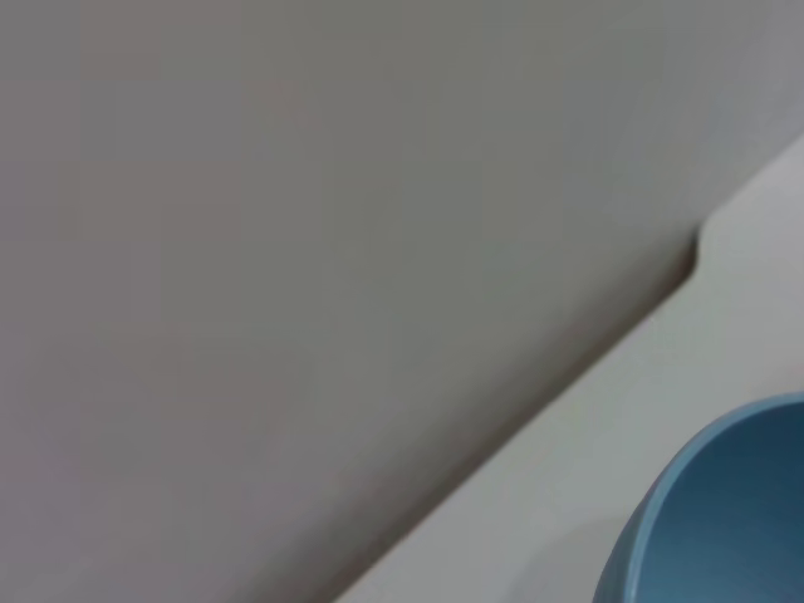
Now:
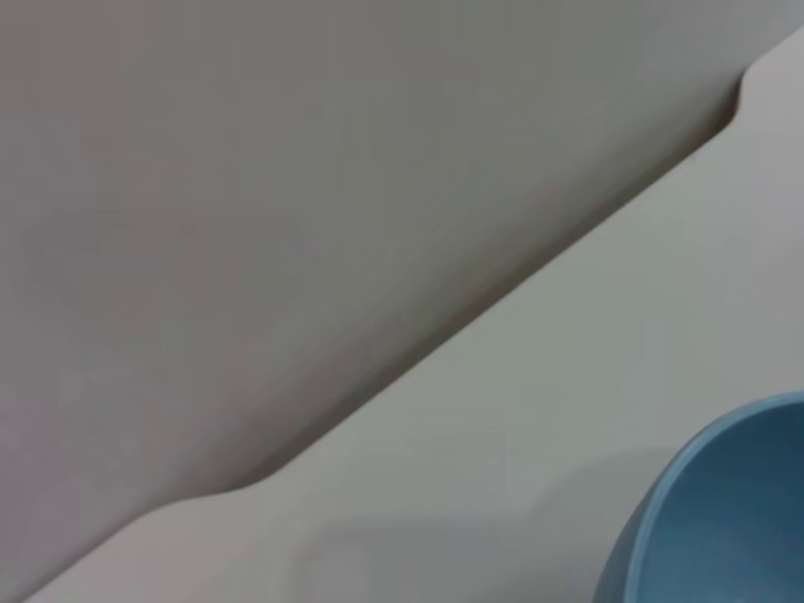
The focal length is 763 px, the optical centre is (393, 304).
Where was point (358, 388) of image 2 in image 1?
[359, 548]
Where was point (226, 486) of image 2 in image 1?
out of view
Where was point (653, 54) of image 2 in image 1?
[614, 225]
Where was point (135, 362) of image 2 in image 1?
[146, 546]
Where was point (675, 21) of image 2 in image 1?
[630, 197]
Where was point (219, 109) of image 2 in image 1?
[224, 321]
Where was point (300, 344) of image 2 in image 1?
[302, 513]
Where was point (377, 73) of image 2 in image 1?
[363, 273]
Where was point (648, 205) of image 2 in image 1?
[623, 359]
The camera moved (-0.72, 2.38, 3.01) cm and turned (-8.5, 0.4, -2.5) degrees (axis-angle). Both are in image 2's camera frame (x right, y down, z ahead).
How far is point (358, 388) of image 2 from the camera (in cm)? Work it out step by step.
Same point in image 1: (359, 548)
Lens distortion: small
Without the rotation = (359, 548) rotated by (8.5, -0.4, 2.5) degrees = (347, 426)
Parallax in y = 426 - 388 = 38 px
Pixels from centre = 426 - 304 = 122 px
Depth = (focal length × move down - pixels from centre × move ahead) / parallax = (763 × 2.38 - 122 × 3.01) / 38 = (1815.94 - 367.22) / 38 = 1448.72 / 38 = 38.1 cm
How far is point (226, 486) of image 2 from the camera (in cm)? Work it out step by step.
Same point in image 1: out of view, so can't triangulate
Estimated depth ≈ 36.3 cm
